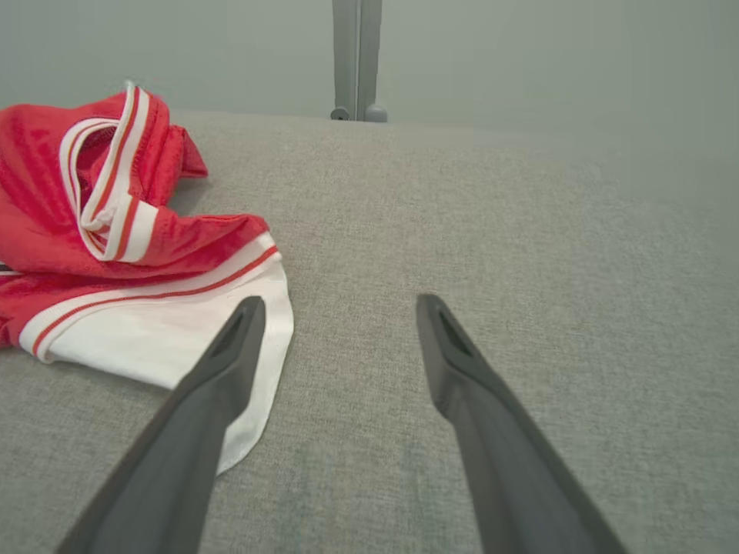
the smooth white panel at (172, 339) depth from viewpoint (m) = 0.164
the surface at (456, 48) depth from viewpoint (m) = 0.605
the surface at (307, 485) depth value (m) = 0.156
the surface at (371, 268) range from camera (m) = 0.232
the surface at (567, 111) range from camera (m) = 0.658
